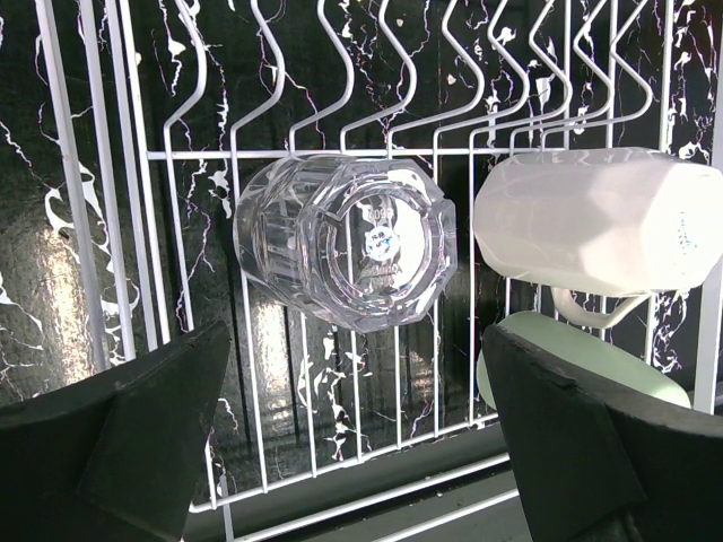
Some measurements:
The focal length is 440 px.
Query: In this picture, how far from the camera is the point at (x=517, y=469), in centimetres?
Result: Close to 11.7 cm.
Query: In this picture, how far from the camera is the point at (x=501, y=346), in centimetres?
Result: Close to 13.3 cm.
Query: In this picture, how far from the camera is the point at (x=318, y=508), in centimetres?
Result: Close to 29.7 cm.
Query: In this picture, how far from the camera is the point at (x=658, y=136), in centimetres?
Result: Close to 37.3 cm.
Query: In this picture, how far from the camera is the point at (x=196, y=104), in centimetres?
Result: Close to 23.5 cm.
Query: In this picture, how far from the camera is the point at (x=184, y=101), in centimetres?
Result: Close to 23.3 cm.
